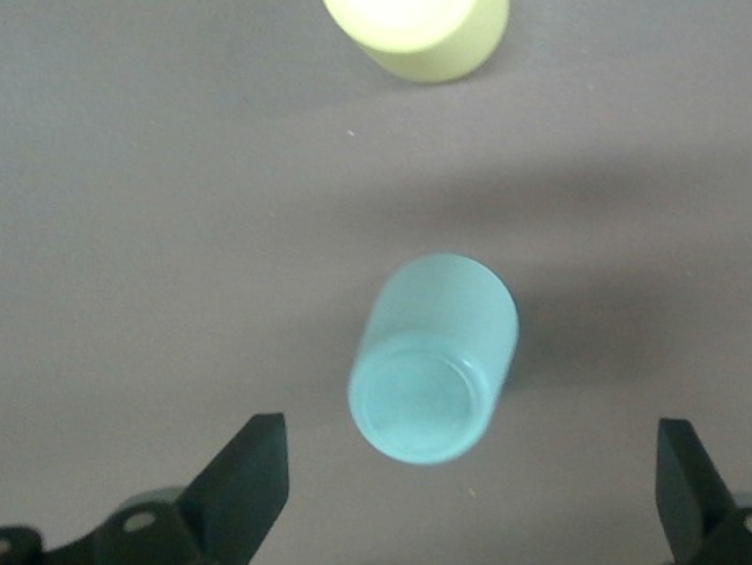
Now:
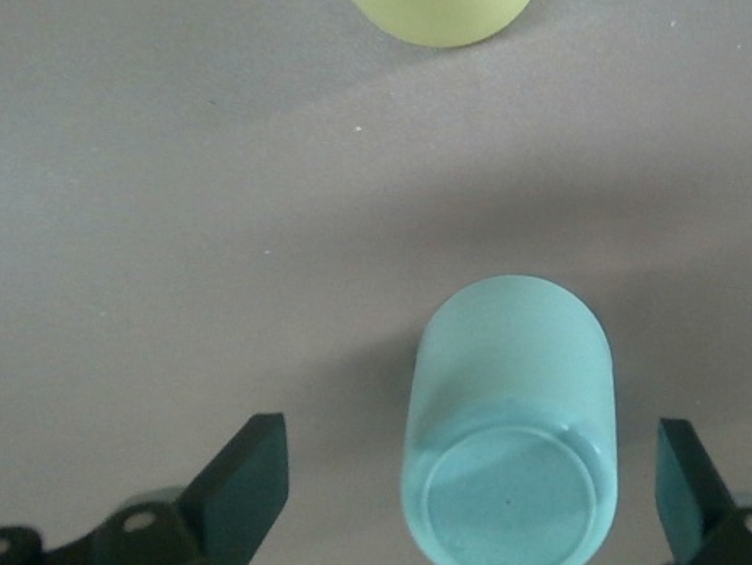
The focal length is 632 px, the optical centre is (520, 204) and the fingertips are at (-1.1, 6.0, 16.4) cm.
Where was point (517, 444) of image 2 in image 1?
[429, 366]
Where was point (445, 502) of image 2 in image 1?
[376, 397]
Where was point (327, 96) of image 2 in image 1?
[330, 106]
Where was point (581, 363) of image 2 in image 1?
[487, 321]
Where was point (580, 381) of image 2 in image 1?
[482, 334]
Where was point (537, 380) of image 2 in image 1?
[452, 328]
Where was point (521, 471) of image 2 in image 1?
[430, 384]
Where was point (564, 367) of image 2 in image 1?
[472, 322]
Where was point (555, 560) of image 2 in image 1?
[445, 445]
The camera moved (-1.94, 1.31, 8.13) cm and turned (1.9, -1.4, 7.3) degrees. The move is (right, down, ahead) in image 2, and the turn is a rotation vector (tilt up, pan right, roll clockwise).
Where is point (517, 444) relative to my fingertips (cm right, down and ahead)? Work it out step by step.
Match in image 1: (429, 366)
Lens distortion: small
Corrected for the turn = (429, 366) rotated by (-1.9, 1.4, -7.3) degrees = (467, 397)
Parallax in x = 467 − 517 = -50 px
Pixels from centre = 467 − 520 = -53 px
Depth = (focal length × move right − pixels from centre × move ahead) ÷ parallax = (632 × (-1.94) − (-53) × 8.13) ÷ (-50) = (-1226.08 − (-430.89)) ÷ (-50) = -795.19 ÷ (-50) = 15.9 cm
Right of the camera = (x − centre x) × depth ÷ focal length = (517 − 520) × 15.9 ÷ 632 = -0.1 cm
Down from the camera = (y − centre y) × depth ÷ focal length = (444 − 204) × 15.9 ÷ 632 = 6.0 cm
Offset = (right, down, depth) − fingertips = (-0.1, 6.0, 15.9) − (-1.1, 6.0, 16.4) = (1.0, 0.0, -0.5) cm
Between the fingers? yes
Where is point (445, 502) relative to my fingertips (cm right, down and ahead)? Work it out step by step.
Match in image 1: (376, 397)
Lens distortion: small
Corrected for the turn = (376, 397) rotated by (-1.9, 1.4, -7.3) degrees = (418, 435)
Parallax in y = 435 − 502 = -67 px
Pixels from centre = 435 − 204 = 231 px
Depth = (focal length × move down − pixels from centre × move ahead) ÷ parallax = (632 × 1.31 − 231 × 8.13) ÷ (-67) = (827.92 − 1878.03) ÷ (-67) = -1050.11 ÷ (-67) = 15.7 cm
Right of the camera = (x − centre x) × depth ÷ focal length = (445 − 520) × 15.7 ÷ 632 = -1.9 cm
Down from the camera = (y − centre y) × depth ÷ focal length = (502 − 204) × 15.7 ÷ 632 = 7.4 cm
Offset = (right, down, depth) − fingertips = (-1.9, 7.4, 15.7) − (-1.1, 6.0, 16.4) = (-0.8, 1.4, -0.7) cm
Between the fingers? maybe
